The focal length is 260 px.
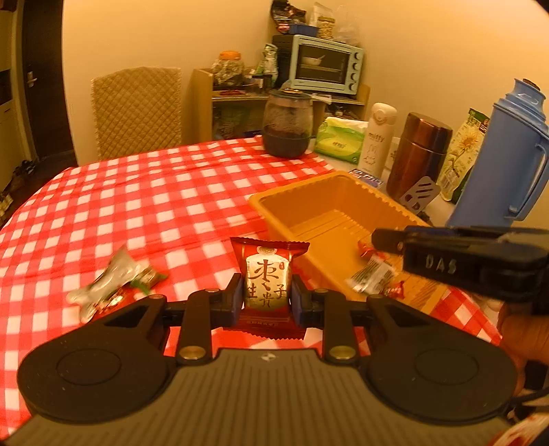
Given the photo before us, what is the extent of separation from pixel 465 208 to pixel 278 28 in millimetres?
1267

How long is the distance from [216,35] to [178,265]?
130.3 centimetres

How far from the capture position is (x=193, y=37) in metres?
1.063

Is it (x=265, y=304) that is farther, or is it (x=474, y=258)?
(x=265, y=304)

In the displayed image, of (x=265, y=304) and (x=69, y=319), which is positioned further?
(x=69, y=319)

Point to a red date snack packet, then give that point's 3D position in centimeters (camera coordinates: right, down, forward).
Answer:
[268, 281], at (0.1, 3.6, 13.8)

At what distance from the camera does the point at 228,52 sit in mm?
1083

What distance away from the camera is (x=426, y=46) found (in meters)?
0.809

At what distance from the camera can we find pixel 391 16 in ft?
2.950

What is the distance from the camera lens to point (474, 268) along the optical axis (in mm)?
80

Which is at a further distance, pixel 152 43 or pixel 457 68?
pixel 152 43

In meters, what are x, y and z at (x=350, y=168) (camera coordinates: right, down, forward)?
(0.217, -0.127, 0.638)

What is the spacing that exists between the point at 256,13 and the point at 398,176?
49.45 inches

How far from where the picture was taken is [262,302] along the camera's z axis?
13.4cm

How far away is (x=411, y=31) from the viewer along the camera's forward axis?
843 mm

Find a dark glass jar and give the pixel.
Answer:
(287,124)

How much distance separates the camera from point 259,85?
1.092m

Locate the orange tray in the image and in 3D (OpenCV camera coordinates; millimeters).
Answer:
(323,196), at (96, -36, 436)

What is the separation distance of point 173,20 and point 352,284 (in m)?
1.408

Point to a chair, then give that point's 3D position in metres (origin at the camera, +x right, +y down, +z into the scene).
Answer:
[137, 110], at (-0.587, -0.483, 0.985)

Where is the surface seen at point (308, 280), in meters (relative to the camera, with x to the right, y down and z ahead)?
(0.055, 0.084, 0.330)
